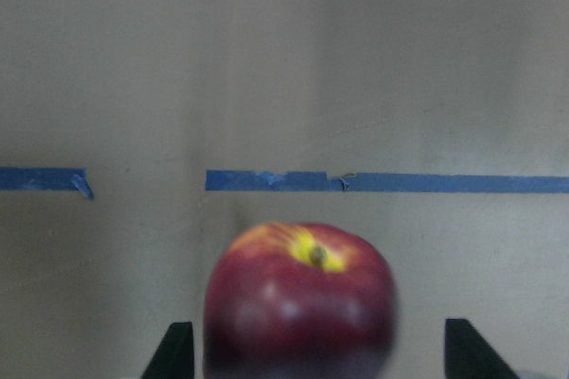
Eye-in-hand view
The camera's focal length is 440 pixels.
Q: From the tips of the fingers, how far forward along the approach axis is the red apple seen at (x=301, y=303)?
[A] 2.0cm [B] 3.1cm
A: B
